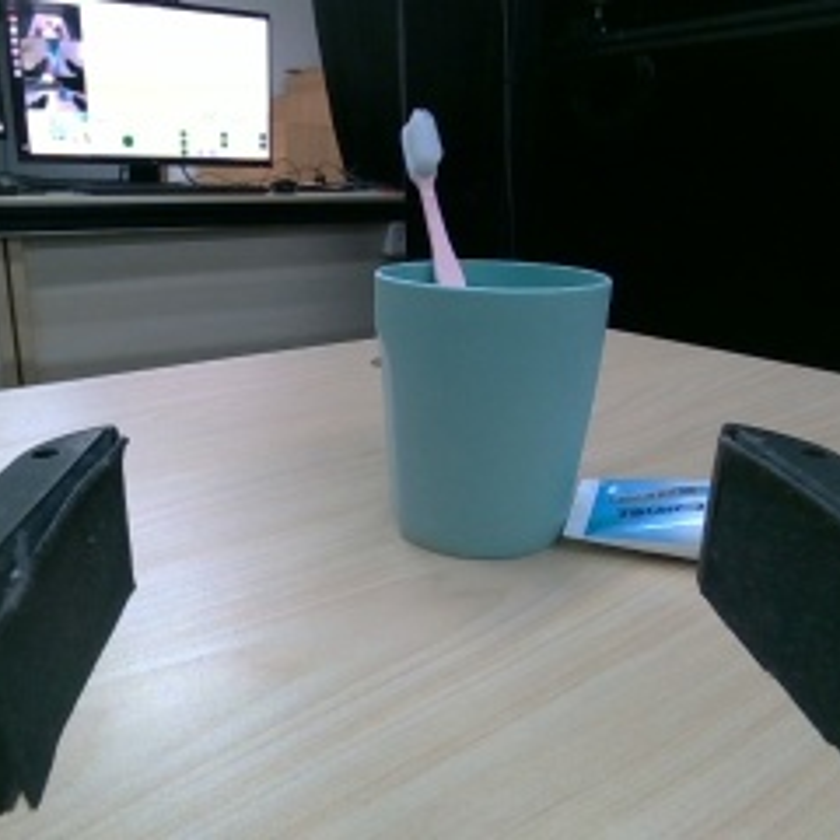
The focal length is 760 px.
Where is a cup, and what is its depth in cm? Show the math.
Pixel: (491, 411)
Endpoints: (386, 409), (589, 409)
Size in pixels = 589 − 386 = 203 px
Real size ≈ 7.2 cm
Depth = focal length × real size ÷ size in pixels = 760 × 7.2 ÷ 203 = 27.0 cm
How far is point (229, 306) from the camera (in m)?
1.63
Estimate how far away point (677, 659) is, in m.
0.22
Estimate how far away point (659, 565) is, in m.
0.28
